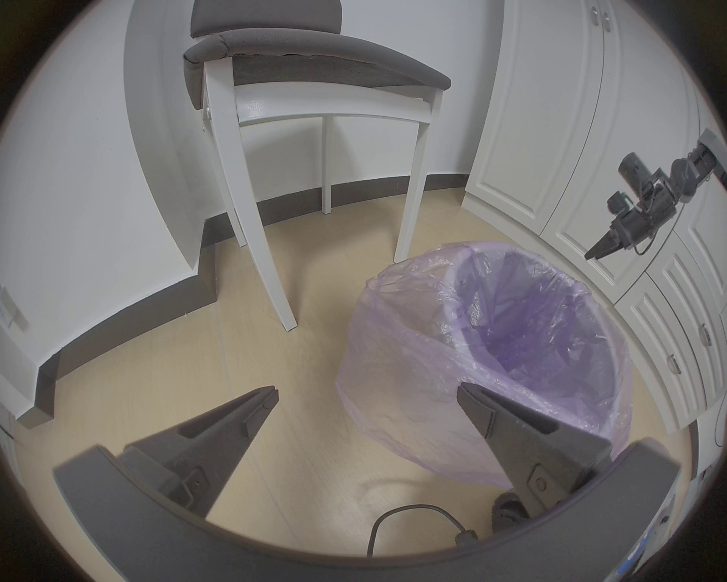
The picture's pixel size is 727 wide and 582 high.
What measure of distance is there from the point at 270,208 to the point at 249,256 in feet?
0.646

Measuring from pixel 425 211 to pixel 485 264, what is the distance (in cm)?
66.9

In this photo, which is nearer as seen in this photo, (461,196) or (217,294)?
(217,294)

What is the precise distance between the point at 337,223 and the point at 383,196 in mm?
320

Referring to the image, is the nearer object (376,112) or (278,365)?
(376,112)

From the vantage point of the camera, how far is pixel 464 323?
0.429 feet

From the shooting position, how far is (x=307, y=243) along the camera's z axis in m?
0.574

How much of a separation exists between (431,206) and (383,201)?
0.224 m

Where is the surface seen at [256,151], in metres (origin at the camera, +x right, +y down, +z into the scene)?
(-0.313, -0.414, 0.458)

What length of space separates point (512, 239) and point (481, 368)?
0.876m

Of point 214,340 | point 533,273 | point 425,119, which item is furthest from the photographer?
point 214,340

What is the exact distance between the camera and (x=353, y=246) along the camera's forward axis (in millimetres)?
576

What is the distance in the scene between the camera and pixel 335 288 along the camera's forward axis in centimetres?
46.3

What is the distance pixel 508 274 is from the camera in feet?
0.685

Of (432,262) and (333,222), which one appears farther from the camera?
(333,222)

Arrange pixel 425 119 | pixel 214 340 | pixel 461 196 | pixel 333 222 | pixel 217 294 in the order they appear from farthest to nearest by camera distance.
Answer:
pixel 461 196
pixel 333 222
pixel 217 294
pixel 214 340
pixel 425 119

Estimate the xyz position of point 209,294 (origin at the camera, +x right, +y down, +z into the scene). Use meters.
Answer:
(-0.358, 0.006, 0.389)

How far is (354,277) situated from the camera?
49.1 cm

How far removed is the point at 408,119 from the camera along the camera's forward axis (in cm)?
24.5

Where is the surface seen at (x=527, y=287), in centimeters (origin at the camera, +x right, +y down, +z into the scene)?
(21.8, -0.5, 21.1)

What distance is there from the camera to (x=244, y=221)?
197 millimetres

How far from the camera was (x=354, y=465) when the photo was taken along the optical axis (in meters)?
0.234

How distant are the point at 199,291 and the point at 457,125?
4.114 feet
